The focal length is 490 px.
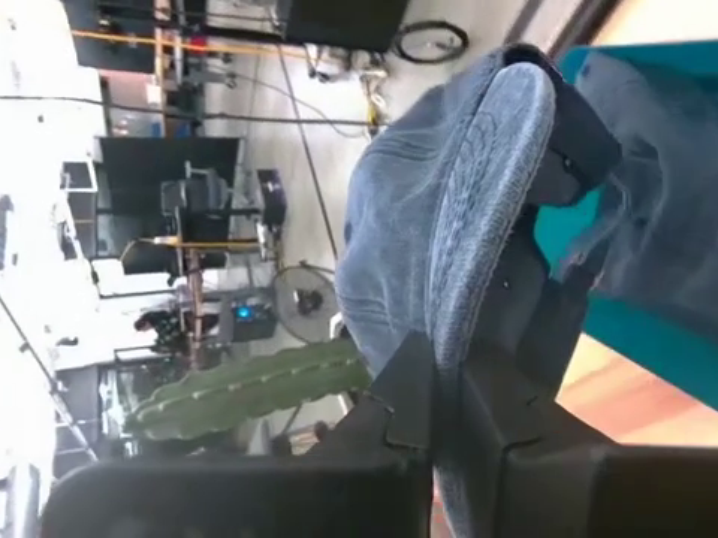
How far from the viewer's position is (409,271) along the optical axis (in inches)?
4.57

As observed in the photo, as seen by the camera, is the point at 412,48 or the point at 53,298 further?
the point at 53,298

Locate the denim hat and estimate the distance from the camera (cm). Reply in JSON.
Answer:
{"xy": [468, 277], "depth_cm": 9.1}

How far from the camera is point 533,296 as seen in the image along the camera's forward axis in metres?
0.13

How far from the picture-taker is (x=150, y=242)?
16.971 ft

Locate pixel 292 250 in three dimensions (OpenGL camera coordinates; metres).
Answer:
(-0.630, 0.180, -4.759)

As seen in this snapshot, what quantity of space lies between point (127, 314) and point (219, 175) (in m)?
1.89

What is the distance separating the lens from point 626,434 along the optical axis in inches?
14.89

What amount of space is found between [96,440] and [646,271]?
583.6 centimetres

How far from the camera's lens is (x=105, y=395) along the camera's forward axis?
16.845ft

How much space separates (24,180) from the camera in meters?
4.78

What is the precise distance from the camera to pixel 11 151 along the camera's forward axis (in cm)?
465.3

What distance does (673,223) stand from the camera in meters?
0.27

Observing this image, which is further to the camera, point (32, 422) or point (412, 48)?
point (32, 422)

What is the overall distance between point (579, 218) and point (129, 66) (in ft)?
10.73

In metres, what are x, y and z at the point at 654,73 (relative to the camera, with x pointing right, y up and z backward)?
(0.176, 0.116, -0.276)

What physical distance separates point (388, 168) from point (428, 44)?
2317 millimetres

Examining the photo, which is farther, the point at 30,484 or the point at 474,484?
the point at 30,484
